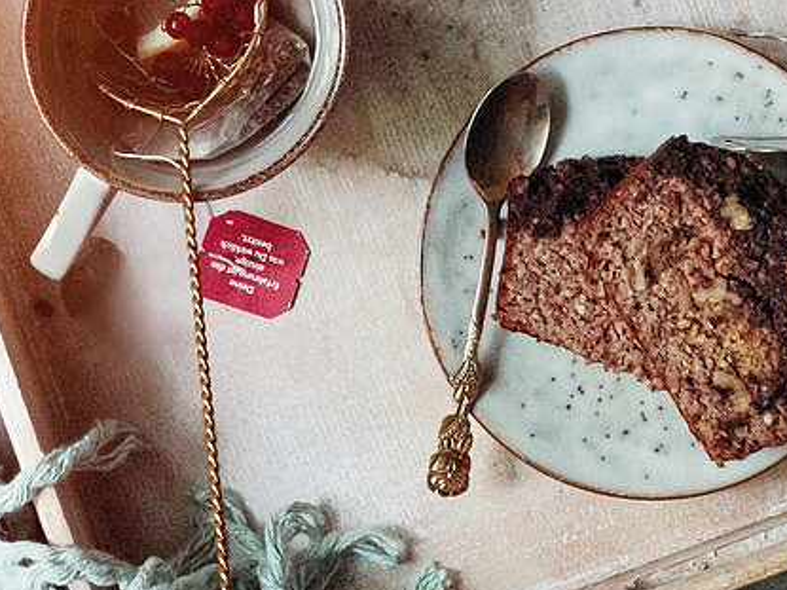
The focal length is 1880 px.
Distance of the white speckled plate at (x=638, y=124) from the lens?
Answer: 623 millimetres
